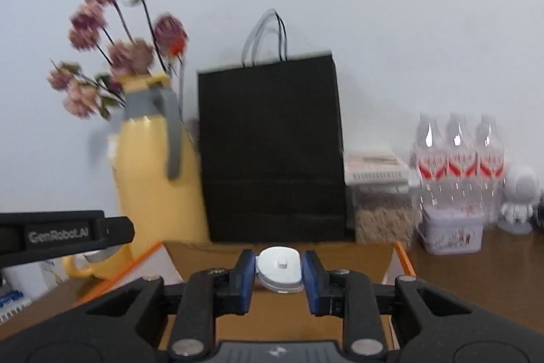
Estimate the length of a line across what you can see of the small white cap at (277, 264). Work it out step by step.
Real size ≈ 2.2 cm
Edge pixels: (276, 246), (281, 293)
Apparent size = √((281 - 276)² + (293 - 246)²) = 47 px
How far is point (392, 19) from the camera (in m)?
0.496
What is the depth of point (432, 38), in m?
0.485
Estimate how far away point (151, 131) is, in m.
0.409
